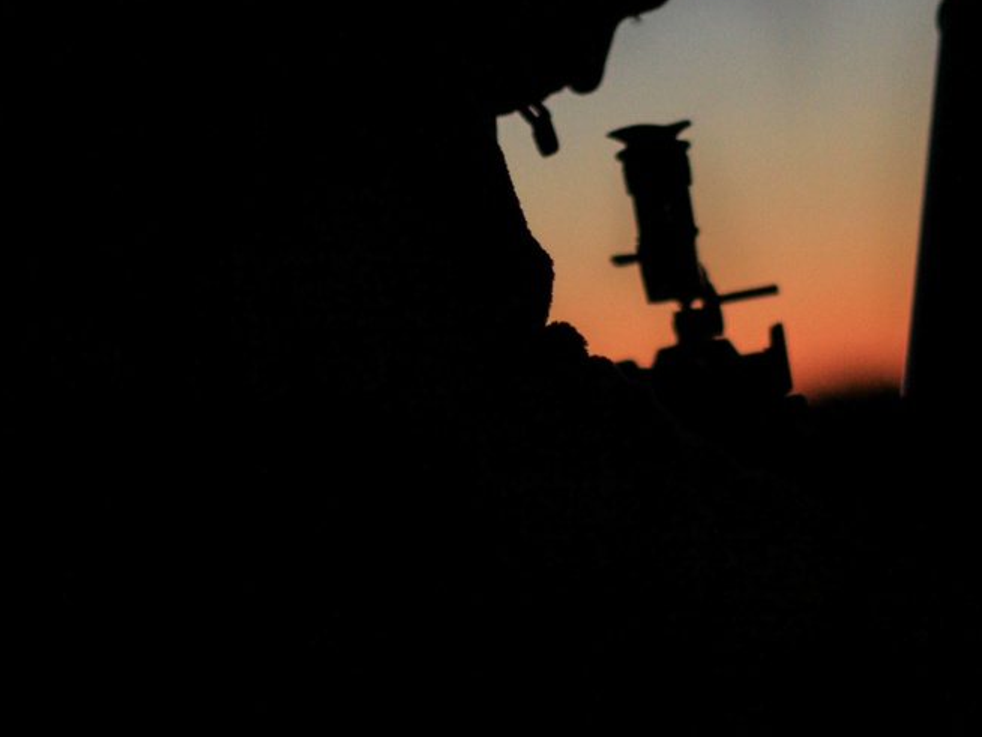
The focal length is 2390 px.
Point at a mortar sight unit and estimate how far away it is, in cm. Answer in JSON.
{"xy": [683, 281], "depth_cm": 154.9}
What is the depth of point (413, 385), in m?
1.018
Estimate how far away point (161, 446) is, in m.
1.019
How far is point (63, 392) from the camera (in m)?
1.009
